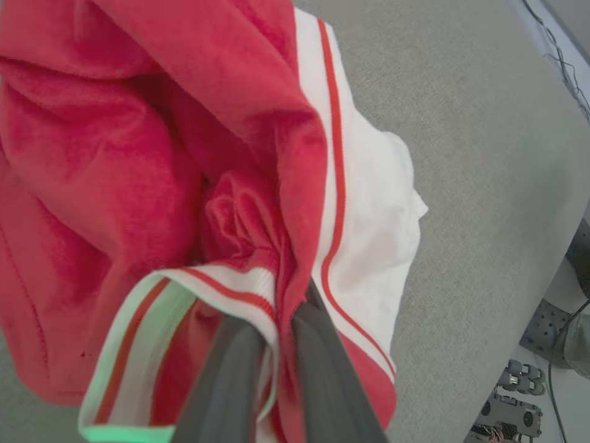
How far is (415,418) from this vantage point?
0.668ft

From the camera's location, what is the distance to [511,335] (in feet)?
0.857

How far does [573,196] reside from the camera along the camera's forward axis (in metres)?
0.332

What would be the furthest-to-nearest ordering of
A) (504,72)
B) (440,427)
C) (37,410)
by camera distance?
(504,72) → (440,427) → (37,410)

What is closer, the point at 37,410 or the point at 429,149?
the point at 37,410

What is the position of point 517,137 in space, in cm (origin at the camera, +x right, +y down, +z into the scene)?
(22.5, -8.5, 30.8)

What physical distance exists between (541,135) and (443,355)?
27.1 cm

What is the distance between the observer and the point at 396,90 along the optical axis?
246 millimetres

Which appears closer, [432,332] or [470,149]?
[432,332]

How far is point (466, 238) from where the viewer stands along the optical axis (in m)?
0.247

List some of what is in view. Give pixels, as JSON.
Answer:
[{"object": "garment", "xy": [134, 184]}]

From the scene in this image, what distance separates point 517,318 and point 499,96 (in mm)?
217

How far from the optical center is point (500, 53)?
0.337 m

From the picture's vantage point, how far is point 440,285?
0.743 feet

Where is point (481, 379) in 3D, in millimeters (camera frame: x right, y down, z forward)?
(143, 122, 238)

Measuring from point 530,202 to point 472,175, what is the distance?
0.086 metres

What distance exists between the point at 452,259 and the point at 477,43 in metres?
0.247

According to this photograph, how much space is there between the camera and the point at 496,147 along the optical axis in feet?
0.946
